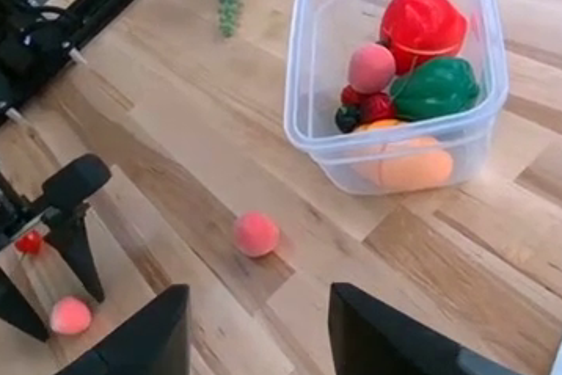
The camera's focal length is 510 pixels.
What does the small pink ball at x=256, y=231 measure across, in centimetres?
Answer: 3.1 centimetres
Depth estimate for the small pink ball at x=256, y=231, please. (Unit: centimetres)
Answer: 36.3 centimetres
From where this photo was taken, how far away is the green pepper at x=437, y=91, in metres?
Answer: 0.324 metres
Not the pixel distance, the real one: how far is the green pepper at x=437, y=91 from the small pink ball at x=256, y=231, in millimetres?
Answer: 148 millimetres
